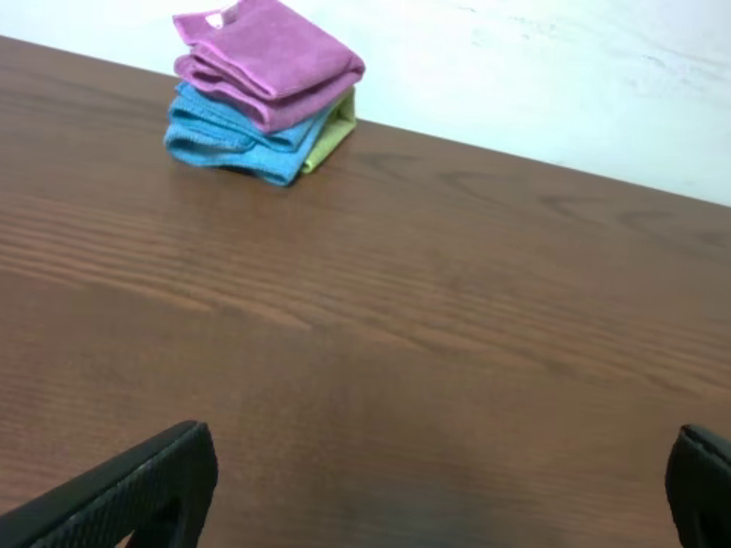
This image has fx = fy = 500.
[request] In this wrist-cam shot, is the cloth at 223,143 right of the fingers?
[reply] no
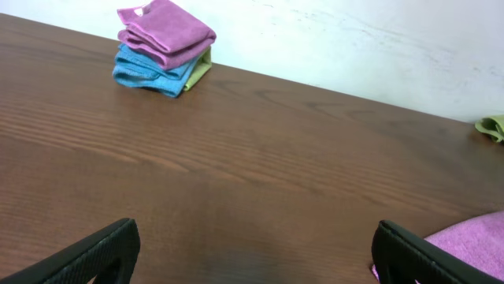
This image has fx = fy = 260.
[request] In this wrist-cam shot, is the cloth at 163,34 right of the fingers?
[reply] no
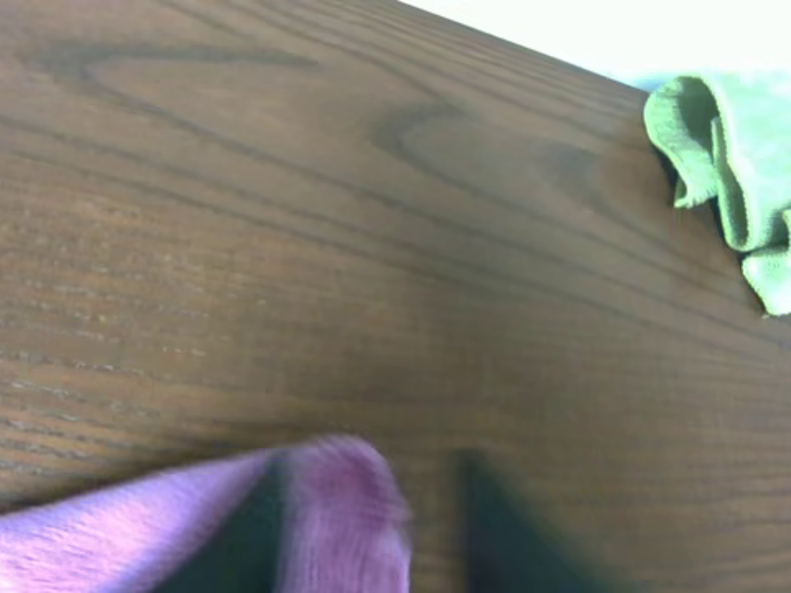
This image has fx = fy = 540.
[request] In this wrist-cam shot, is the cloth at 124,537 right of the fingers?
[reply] no
